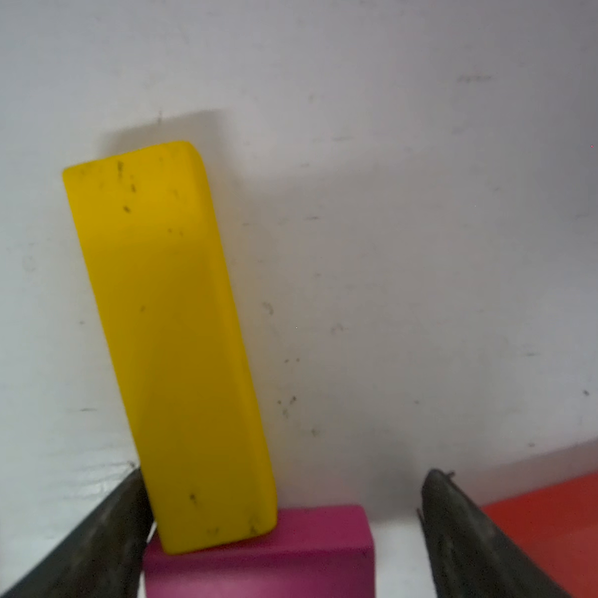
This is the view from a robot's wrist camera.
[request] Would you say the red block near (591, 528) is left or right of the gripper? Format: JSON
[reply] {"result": "right"}
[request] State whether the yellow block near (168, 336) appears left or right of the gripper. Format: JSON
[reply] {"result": "left"}
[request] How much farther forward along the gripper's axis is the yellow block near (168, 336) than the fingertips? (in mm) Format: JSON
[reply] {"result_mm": 7}
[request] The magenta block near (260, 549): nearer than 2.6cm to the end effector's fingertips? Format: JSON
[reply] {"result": true}
